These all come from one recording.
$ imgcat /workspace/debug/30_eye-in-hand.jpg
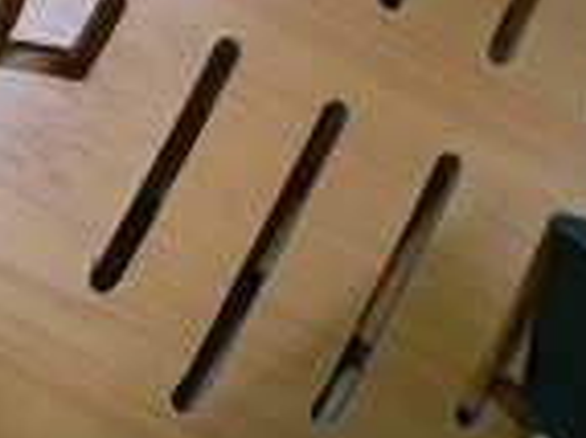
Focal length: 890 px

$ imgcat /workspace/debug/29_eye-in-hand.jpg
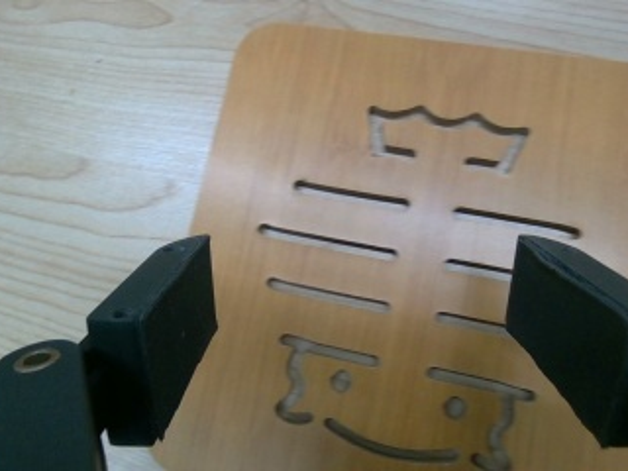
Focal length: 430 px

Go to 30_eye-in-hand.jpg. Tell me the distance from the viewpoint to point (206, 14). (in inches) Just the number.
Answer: 4.0
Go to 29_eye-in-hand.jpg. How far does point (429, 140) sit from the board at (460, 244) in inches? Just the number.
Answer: 1.3
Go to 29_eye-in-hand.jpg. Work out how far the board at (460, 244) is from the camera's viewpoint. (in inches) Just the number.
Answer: 4.8
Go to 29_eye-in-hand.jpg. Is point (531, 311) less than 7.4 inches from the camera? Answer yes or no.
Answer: Yes.
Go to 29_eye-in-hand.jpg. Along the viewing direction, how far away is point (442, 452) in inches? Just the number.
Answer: 4.5
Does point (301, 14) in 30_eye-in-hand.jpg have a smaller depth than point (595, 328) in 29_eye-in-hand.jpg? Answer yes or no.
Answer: No.
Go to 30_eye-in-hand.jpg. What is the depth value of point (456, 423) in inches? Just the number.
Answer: 3.9
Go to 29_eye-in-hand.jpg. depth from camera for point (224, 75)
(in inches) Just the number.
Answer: 5.6
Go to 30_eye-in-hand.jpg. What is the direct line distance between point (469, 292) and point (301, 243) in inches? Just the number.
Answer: 0.8
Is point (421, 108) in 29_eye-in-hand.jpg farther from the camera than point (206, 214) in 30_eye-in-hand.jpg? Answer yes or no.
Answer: Yes.
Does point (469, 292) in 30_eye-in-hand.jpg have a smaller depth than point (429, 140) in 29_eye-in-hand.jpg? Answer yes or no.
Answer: Yes.
